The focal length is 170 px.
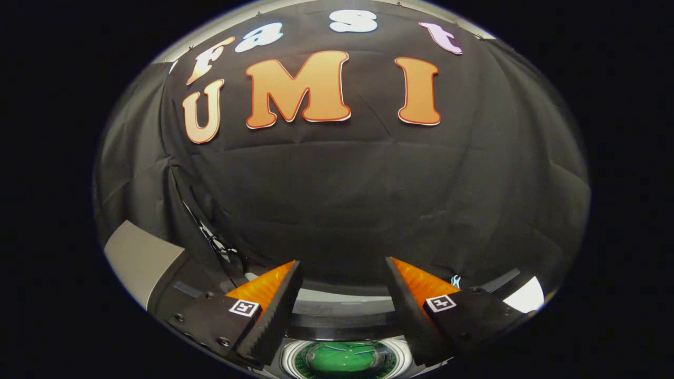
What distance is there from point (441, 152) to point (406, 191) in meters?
0.227

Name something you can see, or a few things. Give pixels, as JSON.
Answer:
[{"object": "grey slanted panel", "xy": [142, 260]}]

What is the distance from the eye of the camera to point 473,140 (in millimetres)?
507

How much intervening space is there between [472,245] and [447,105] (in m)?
0.872

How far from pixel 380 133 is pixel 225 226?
38.47 inches

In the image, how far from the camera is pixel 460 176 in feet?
1.906

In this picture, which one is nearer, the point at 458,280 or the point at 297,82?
the point at 297,82

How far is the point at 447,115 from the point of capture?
475mm

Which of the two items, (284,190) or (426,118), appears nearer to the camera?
(426,118)

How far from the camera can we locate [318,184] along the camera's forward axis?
0.612 m

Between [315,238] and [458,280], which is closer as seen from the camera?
[315,238]

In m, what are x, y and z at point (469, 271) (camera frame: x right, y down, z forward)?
(0.934, 0.669, 0.823)

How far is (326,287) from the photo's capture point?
94.4cm

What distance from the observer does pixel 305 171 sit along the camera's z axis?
0.590 meters

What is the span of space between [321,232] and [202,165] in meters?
0.681

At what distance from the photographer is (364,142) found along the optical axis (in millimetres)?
541

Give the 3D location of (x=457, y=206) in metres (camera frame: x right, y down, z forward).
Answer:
(0.532, 0.076, 0.647)

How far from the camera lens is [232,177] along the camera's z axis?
60.8 centimetres
